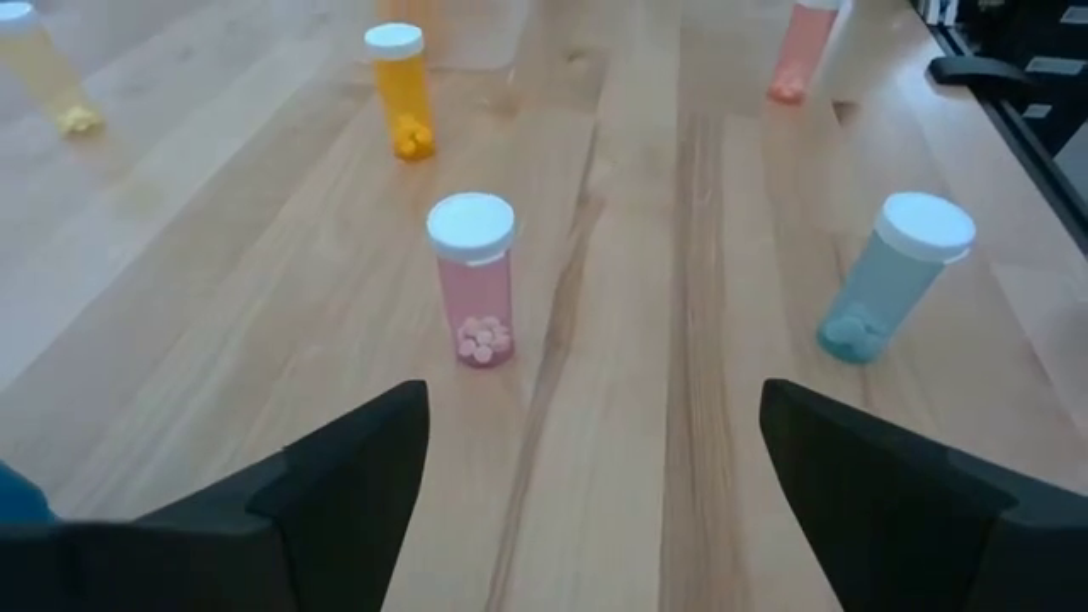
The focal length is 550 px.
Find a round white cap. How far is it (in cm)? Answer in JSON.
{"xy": [923, 226], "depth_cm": 16.6}
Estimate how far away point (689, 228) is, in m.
0.256
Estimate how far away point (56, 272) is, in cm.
23.4
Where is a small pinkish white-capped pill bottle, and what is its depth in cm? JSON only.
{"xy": [470, 220], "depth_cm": 16.6}
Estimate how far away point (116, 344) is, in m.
0.209
